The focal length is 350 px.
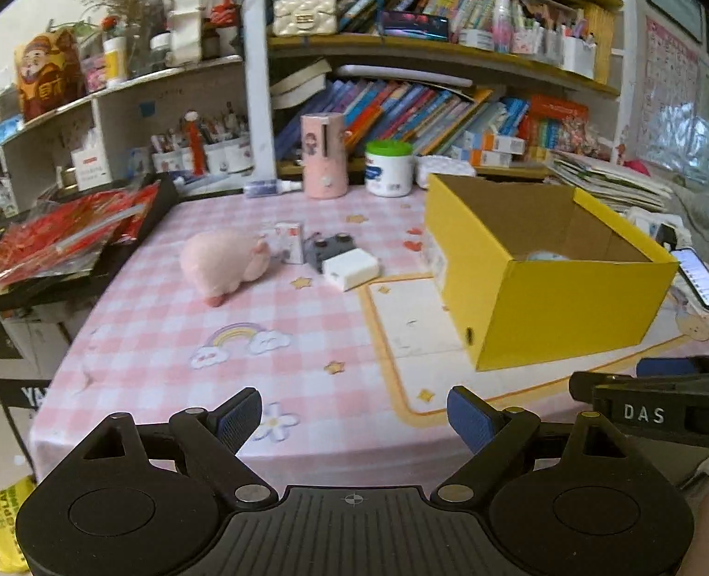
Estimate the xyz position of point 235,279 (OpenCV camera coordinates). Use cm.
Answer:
(-13.9, -1.1, 39.1)

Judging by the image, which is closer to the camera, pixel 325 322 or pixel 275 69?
pixel 325 322

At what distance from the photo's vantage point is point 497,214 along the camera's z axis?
44.5 centimetres

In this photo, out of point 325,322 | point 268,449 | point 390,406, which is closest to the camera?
point 268,449

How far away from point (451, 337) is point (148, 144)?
39.47 inches

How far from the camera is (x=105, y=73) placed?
0.553m

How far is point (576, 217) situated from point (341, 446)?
459mm

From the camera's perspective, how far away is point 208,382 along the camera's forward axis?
29.3 centimetres

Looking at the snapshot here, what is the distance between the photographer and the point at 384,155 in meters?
0.627

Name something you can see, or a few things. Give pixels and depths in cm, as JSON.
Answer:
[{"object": "small white carton", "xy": [290, 243], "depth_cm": 44.3}, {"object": "pink plush pig", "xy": [222, 265], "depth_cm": 37.1}, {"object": "pink cylinder", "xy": [323, 156], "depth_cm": 61.4}, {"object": "black tray", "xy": [147, 222], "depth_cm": 56.5}, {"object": "green-lidded white jar", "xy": [389, 169], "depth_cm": 63.7}, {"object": "open yellow cardboard box", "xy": [572, 304], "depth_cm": 26.4}]

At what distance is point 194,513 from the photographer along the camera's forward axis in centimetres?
4.9

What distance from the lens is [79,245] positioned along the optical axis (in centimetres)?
41.8

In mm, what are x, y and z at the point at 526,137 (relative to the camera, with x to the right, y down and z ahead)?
(462, -411, 792)

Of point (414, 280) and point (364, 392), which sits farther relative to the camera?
point (414, 280)

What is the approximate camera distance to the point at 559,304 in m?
0.262

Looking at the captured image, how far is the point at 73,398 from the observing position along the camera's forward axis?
0.260 metres

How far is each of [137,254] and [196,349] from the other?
300 mm

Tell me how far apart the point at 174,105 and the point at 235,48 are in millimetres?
343
